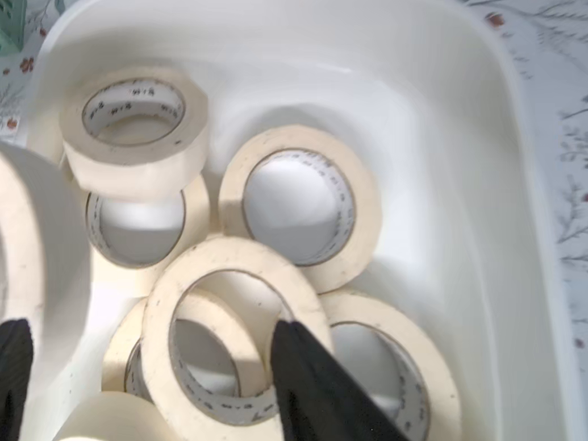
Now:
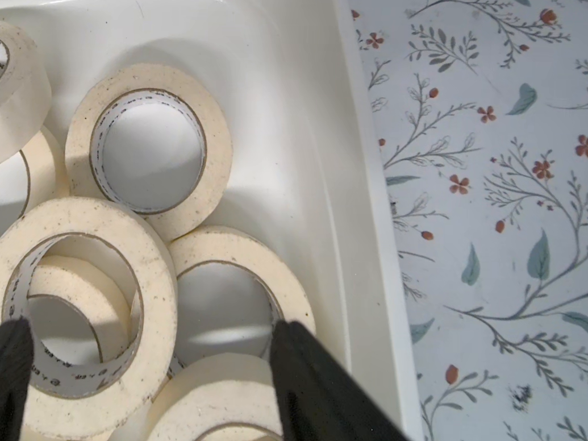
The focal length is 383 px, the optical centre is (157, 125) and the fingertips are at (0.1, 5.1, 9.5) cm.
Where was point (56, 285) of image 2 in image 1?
[202, 314]
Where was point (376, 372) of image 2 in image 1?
out of view
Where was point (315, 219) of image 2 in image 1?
[458, 302]
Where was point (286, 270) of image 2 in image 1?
[432, 347]
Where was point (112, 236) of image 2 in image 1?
[276, 281]
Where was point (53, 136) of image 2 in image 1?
[206, 177]
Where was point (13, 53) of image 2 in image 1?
[189, 100]
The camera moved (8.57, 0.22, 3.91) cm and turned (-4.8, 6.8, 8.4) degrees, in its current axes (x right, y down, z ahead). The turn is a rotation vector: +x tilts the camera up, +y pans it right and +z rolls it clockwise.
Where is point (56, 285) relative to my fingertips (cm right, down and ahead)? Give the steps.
In image 1: (202, 314)
Lens distortion: small
Without the rotation = (202, 314) rotated by (4.8, -6.8, -8.4) degrees = (179, 269)
Disparity in x = 179 - 56 = 123 px
Pixels from centre = 179 - 157 = 22 px
Depth = (focal length * move right - pixels from centre * move ahead) / disparity = (383 * 8.57 - 22 * 3.91) / 123 = (3282.31 - 86.02) / 123 = 3196.29 / 123 = 26.0 cm
Right of the camera: about -6.9 cm
Down from the camera: about 10.1 cm
Offset = (right, down, depth) - fingertips = (-6.9, 10.1, 26.0) - (0.1, 5.1, 9.5) = (-7.0, 5.0, 16.5) cm
Between the fingers? no
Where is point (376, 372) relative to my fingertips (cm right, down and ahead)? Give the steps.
In image 1: out of view, so can't triangulate
Estimated depth: about 20.1 cm
Right of the camera: about 11.6 cm
Down from the camera: about 12.2 cm
Offset = (right, down, depth) - fingertips = (11.6, 12.2, 20.1) - (0.1, 5.1, 9.5) = (11.5, 7.1, 10.6) cm
Between the fingers? no
